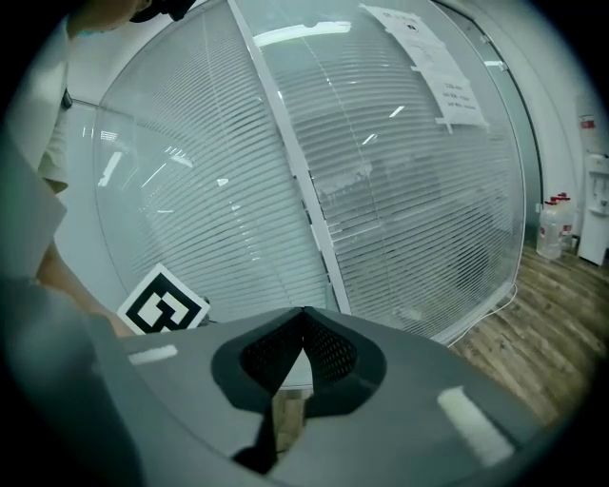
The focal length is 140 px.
Measured from the camera, the surface at (360, 169) is 36.5 centimetres away.
Measured from the camera, the surface at (257, 251) is 44.2 centimetres away.
The surface at (337, 244) lies at roughly 41.9 centimetres from the camera.
A straight line from the surface at (363, 126) to the surface at (360, 169) would be 13.4 centimetres long.
Measured from the camera, the surface at (363, 126) is 33.0 centimetres away.
The image puts the surface at (343, 202) at a depth of 39.0 centimetres.
